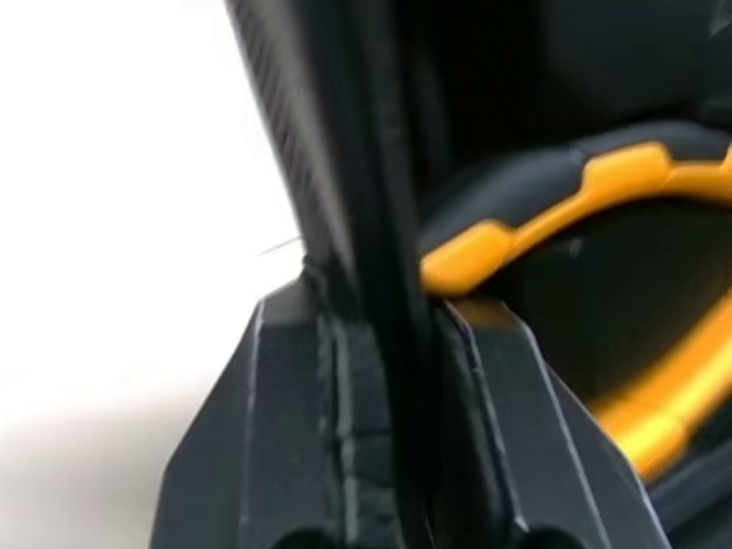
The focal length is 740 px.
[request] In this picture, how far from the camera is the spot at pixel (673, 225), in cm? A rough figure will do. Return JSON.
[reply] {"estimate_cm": 10}
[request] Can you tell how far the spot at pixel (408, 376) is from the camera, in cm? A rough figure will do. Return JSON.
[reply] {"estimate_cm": 7}
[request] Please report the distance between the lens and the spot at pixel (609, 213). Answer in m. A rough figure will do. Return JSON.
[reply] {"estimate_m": 0.09}
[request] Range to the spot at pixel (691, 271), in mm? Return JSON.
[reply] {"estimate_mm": 100}
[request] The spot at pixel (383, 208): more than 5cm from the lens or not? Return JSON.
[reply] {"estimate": true}
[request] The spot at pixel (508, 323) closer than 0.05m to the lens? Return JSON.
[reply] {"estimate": false}
